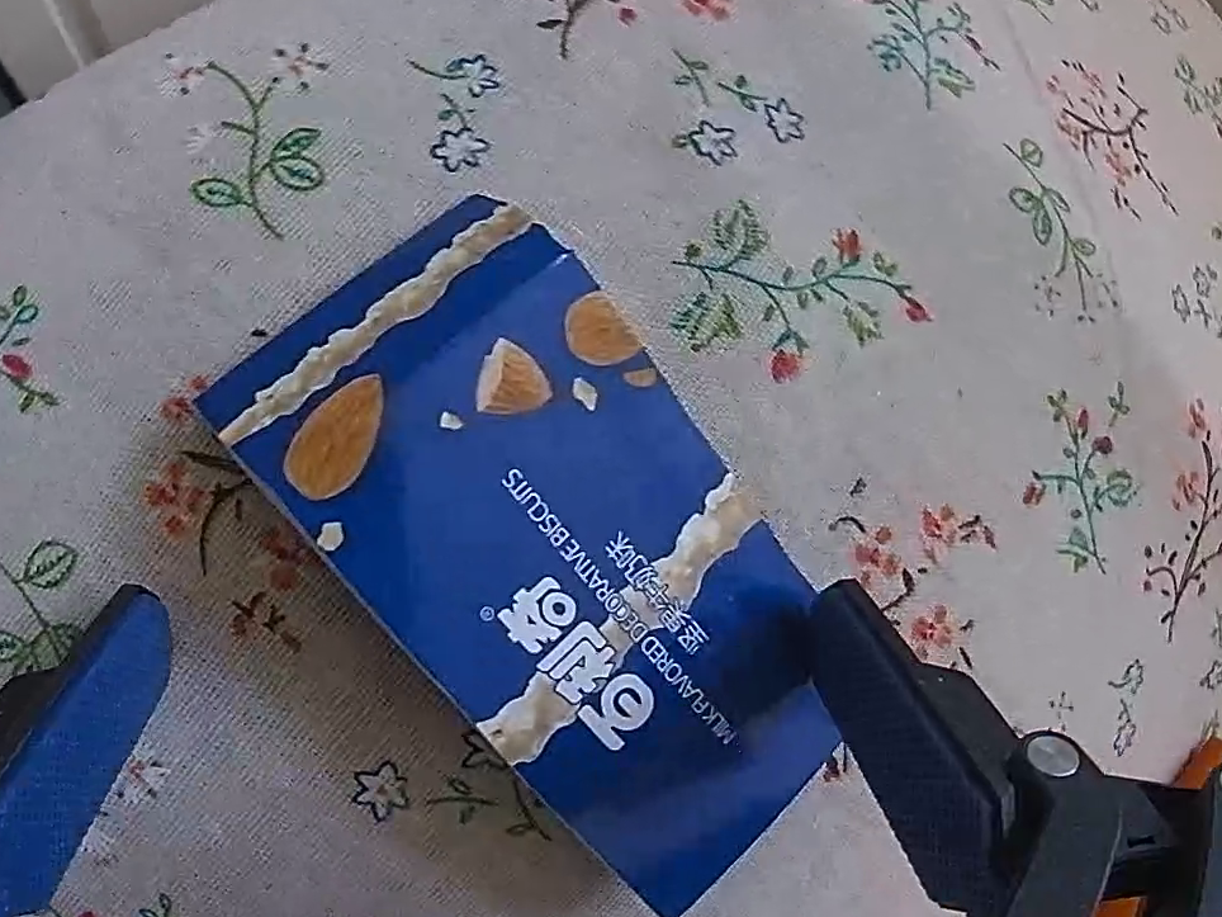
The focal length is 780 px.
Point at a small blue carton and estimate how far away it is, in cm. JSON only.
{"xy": [470, 434], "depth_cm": 10.2}
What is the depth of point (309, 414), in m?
0.100
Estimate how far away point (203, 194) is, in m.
0.122
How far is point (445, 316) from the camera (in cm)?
10.6
